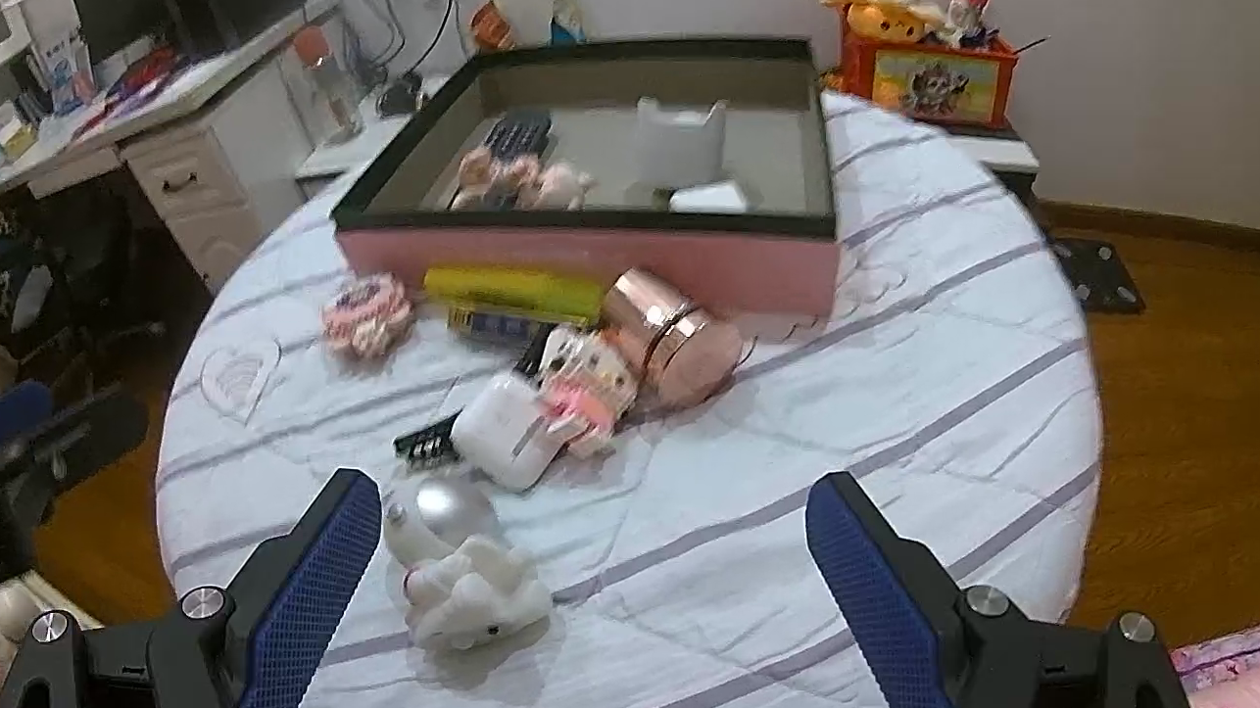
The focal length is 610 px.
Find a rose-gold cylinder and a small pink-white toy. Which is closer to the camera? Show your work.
Rose-gold cylinder: pixel (685, 352), depth ≈ 24.6 cm
Small pink-white toy: pixel (368, 316), depth ≈ 31.3 cm
Compare the depths: 24.6 < 31.3
Closer: rose-gold cylinder
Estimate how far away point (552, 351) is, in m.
0.266
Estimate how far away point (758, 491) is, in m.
0.229
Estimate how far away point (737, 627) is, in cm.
19.0
